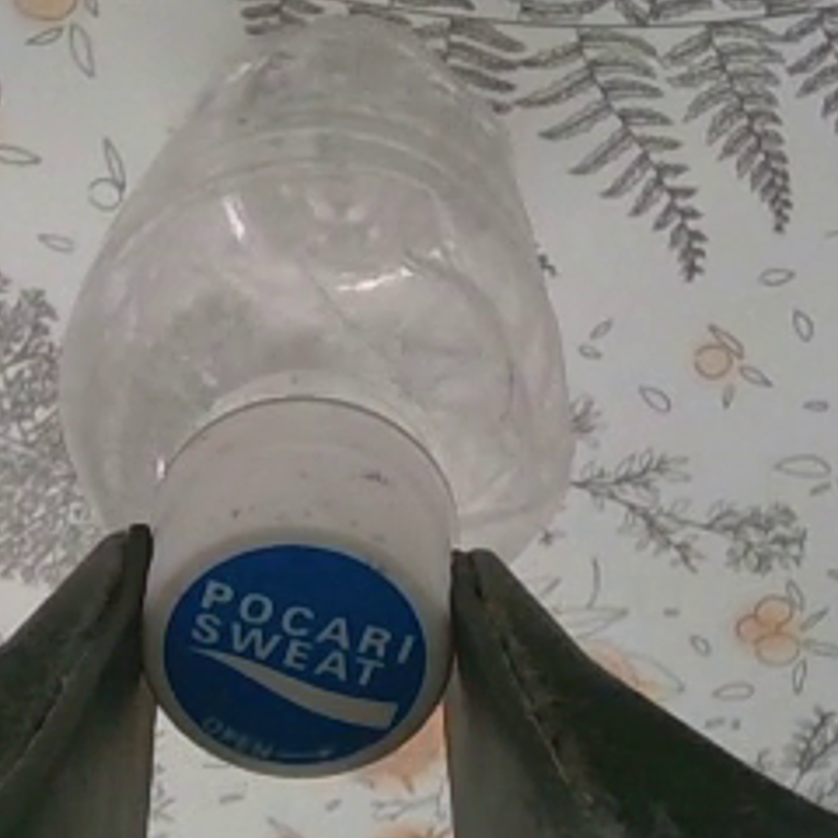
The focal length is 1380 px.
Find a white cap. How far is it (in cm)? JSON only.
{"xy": [302, 535], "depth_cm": 12.3}
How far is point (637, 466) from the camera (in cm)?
29.8
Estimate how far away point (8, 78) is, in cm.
27.8
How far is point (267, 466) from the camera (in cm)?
13.1
